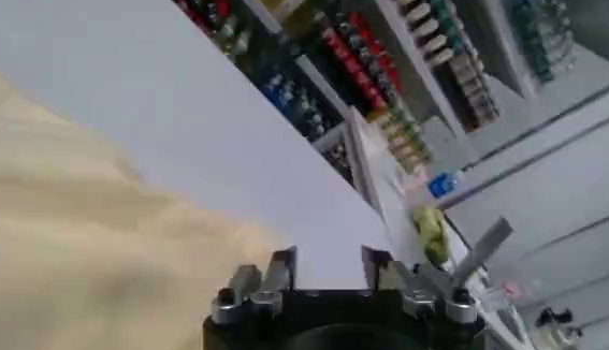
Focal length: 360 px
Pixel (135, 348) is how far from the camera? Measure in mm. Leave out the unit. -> 214
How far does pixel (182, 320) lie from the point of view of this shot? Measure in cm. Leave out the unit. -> 25.0
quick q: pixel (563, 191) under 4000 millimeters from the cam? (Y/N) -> Y
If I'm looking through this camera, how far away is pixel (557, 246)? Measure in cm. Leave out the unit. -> 267.3
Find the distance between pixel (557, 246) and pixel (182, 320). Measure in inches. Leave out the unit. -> 125.9
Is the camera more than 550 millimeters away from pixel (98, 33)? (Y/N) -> N
